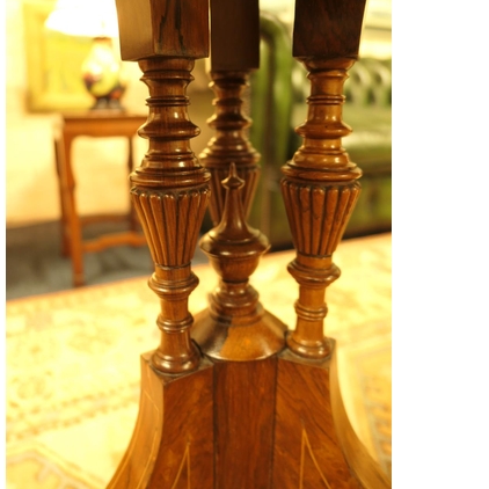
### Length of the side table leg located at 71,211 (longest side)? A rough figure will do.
Probably 50 cm.

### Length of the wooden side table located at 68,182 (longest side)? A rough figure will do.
Probably 56 cm.

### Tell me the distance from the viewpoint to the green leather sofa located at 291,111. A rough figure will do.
Close to 244 cm.

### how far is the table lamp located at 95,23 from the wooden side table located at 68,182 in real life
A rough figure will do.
Best guess: 54 cm.

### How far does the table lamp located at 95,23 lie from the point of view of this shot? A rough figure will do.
Somewhere near 232 cm.

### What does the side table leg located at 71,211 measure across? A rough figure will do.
It's about 4 cm across.

